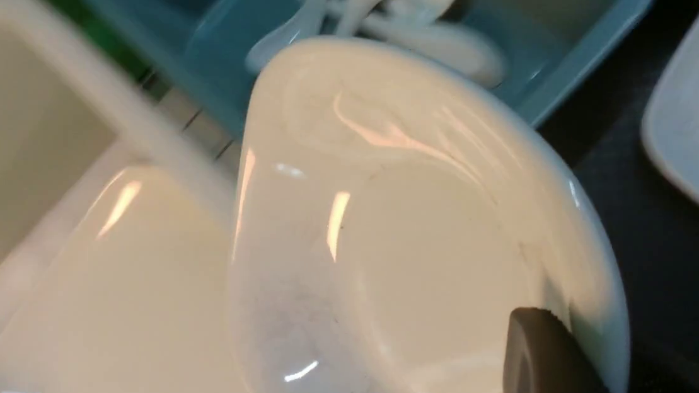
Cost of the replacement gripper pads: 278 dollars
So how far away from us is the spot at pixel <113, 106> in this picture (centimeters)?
28.9 centimetres
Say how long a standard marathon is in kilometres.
A standard marathon is about 42.2 kilometres long.
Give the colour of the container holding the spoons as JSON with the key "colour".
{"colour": "blue"}
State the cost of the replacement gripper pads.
The replacement gripper pads cost 278 dollars.
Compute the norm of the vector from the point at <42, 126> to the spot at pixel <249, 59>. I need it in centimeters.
15.4 centimetres
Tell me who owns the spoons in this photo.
I can't tell who owns the spoons from a photo.
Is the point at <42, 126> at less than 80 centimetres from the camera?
yes
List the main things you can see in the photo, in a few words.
White dishes, white spoons, a blue tray, a dark gripper tip
